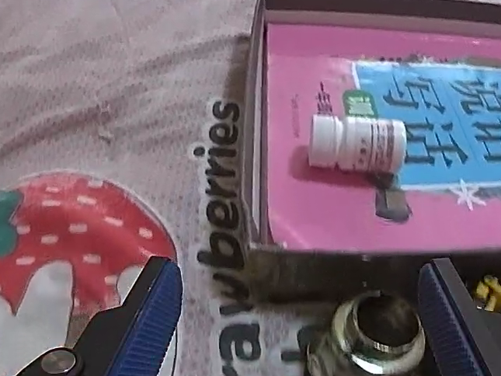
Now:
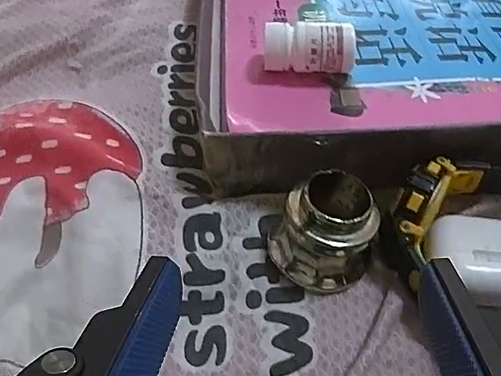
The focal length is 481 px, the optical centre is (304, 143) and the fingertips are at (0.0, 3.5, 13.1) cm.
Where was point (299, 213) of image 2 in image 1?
[345, 336]
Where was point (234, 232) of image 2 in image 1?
[273, 344]
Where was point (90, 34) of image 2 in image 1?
[123, 103]
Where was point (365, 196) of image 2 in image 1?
[413, 321]
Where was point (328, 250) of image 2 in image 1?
[373, 375]
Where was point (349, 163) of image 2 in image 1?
[394, 275]
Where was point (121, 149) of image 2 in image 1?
[154, 242]
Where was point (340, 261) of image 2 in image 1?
out of view
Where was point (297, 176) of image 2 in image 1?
[343, 292]
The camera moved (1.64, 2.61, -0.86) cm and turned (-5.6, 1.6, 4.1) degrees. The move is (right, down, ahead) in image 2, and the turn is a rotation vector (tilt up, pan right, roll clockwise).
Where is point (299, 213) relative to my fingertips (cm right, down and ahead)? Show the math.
In image 1: (345, 336)
Lens distortion: too large to triangulate
Estimated depth ≈ 17.7 cm
Right of the camera = (x − centre x) × depth ÷ focal length = (299 − 304) × 17.7 ÷ 481 = -0.2 cm
Down from the camera = (y − centre y) × depth ÷ focal length = (213 − 143) × 17.7 ÷ 481 = 2.6 cm
From the fingertips = (right, down, depth) − fingertips = (-0.2, 2.6, 17.7) − (0.0, 3.5, 13.1) = (-0.2, -0.9, 4.6) cm
Between the fingers? no
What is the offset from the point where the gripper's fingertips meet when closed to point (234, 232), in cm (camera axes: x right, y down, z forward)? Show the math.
In image 1: (273, 344)
Lens distortion: too large to triangulate
Estimated depth ≈ 19.6 cm
Right of the camera = (x − centre x) × depth ÷ focal length = (234 − 304) × 19.6 ÷ 481 = -2.9 cm
Down from the camera = (y − centre y) × depth ÷ focal length = (232 − 143) × 19.6 ÷ 481 = 3.6 cm
From the fingertips = (right, down, depth) − fingertips = (-2.9, 3.6, 19.6) − (0.0, 3.5, 13.1) = (-2.9, 0.1, 6.5) cm
Between the fingers? no
